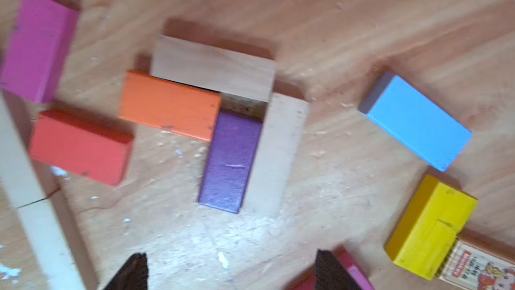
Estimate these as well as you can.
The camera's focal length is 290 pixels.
### How much further along its pointing direction must the tool tip go to reach the level of the light blue block at (395, 105)? I need it in metres.
Roughly 0.095 metres.

### is the red block at (72, 144) more right than the gripper fingers
No.

### Where does the light blue block at (395, 105) sit laterally compared with the fingertips? I need it in metres.
Right 0.098 metres.

### Across and up/down, how far is the magenta block at (46, 20) from where the TCP is pointing? I need it in metres.
Left 0.115 metres, up 0.054 metres.

### How far does the hand have to reach forward to get level with the red block at (72, 144)? I need it in metres.
Roughly 0.092 metres.

### What's the end-effector-frame vertical offset between the gripper's line and the light blue block at (395, 105)? I need it in metres.
Up 0.010 metres.

### does the gripper need to shift left to line up with the yellow block at (440, 208)
No.

### Question for the scene: gripper goes 0.2 metres ahead in its facing direction — is the yellow block at (440, 208) still beyond it?
No.

